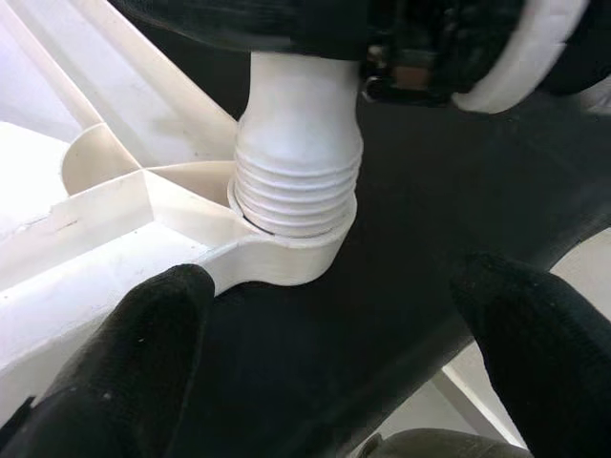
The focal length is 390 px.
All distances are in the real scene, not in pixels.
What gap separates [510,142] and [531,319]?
11.13 inches

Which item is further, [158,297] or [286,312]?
[286,312]

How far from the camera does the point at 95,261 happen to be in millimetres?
168

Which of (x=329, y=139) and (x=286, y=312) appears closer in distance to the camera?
(x=329, y=139)

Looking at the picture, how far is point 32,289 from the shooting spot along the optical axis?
0.157 m

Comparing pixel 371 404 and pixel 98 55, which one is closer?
pixel 371 404

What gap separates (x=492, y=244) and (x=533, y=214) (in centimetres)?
5.0

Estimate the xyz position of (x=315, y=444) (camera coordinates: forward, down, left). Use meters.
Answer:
(0.170, 0.095, -0.003)

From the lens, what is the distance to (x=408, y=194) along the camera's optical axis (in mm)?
258

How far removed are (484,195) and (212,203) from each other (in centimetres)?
19.5

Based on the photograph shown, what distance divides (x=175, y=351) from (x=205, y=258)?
0.088 m

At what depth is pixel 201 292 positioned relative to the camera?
0.090 metres

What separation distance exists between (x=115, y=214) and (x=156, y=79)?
0.111 m

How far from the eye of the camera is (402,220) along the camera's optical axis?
0.244m

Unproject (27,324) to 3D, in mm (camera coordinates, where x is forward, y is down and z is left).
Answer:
(148, 37, 107)

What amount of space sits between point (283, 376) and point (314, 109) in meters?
0.119

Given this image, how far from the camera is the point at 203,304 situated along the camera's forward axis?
0.090m

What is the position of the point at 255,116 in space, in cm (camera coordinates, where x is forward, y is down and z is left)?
(14.0, -4.0, 1.9)

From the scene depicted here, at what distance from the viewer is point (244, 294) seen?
193 mm

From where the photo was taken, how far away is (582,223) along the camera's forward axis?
27.6 centimetres

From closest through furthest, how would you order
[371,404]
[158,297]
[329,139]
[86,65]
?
1. [158,297]
2. [329,139]
3. [371,404]
4. [86,65]

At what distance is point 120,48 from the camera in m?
0.256

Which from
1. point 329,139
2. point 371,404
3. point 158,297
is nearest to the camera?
point 158,297
